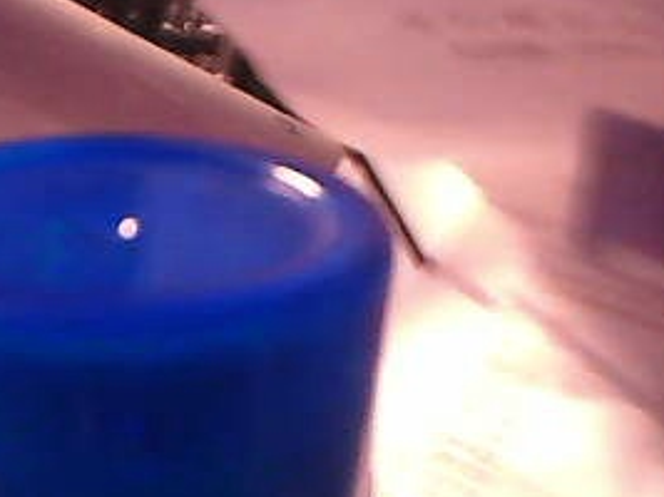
closest between the spot at pixel <85, 53> and the spot at pixel <297, 75> ... the spot at pixel <297, 75>
closest between the spot at pixel <195, 43> and the spot at pixel <409, 93> ... the spot at pixel <409, 93>
the spot at pixel <389, 123> observed depth ... 122 mm
lens-to-spot at pixel <322, 3> distance ... 106 mm
measured depth of the spot at pixel <374, 23> ... 106 mm
est. distance the spot at pixel <85, 53> to the spot at pixel <322, 3> ... 175 mm
